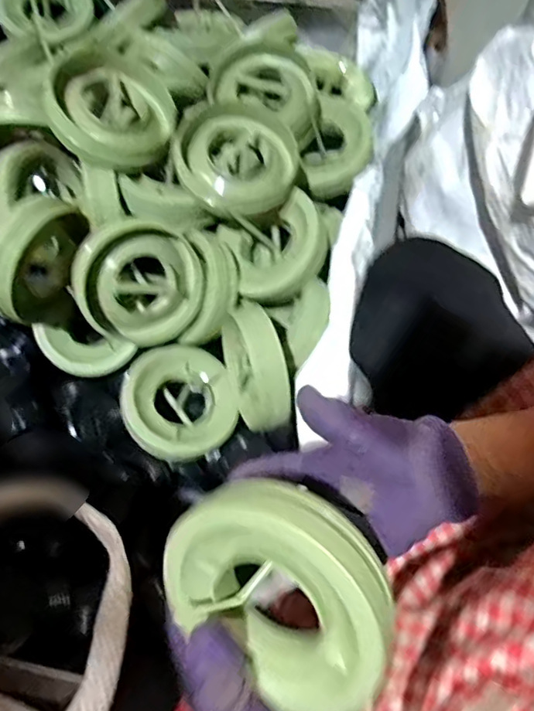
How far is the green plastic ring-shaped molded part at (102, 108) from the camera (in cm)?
57.9
